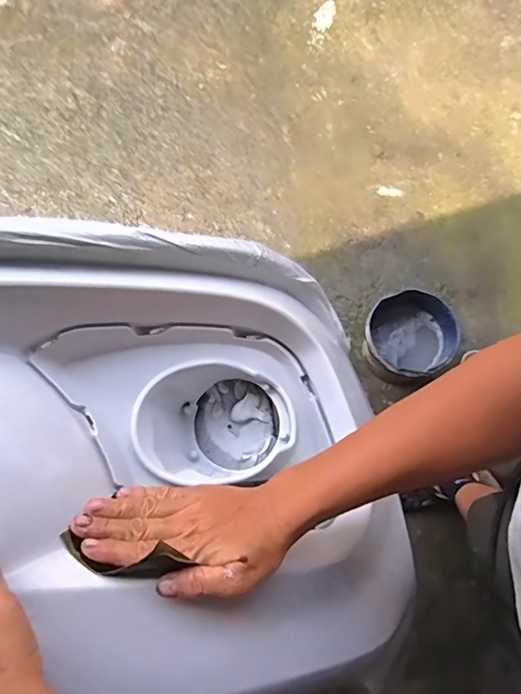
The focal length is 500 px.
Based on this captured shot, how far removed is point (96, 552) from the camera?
1.282ft

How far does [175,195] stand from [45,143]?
510 millimetres

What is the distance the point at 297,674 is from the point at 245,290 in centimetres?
37.1

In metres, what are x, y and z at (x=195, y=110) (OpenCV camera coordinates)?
(-0.223, -0.808, 1.691)

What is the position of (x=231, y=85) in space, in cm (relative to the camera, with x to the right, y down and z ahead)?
(-9.9, -90.1, 170.5)

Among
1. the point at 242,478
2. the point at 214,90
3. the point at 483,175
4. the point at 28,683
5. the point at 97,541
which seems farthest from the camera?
the point at 214,90

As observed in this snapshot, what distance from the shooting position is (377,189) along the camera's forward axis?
156.1 centimetres

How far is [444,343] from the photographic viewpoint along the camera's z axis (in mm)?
1278

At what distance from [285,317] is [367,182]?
1.18 meters

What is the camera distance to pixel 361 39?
1742 mm

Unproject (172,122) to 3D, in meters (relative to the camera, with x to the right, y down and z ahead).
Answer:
(-0.300, -0.763, 1.683)

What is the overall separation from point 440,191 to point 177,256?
1.31 metres

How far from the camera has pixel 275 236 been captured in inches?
61.26

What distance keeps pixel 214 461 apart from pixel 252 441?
47 millimetres

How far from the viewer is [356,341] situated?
1436mm

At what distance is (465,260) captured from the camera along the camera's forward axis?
1501 mm

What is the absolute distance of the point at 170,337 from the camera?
1.662 feet

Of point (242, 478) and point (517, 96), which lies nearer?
point (242, 478)

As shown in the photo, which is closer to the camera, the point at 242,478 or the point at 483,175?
the point at 242,478

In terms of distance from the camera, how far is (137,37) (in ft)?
5.85

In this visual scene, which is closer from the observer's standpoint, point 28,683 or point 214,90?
point 28,683

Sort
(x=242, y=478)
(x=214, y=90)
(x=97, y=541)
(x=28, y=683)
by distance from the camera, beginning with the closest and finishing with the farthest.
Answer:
(x=28, y=683), (x=97, y=541), (x=242, y=478), (x=214, y=90)

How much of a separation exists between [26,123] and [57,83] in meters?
0.19
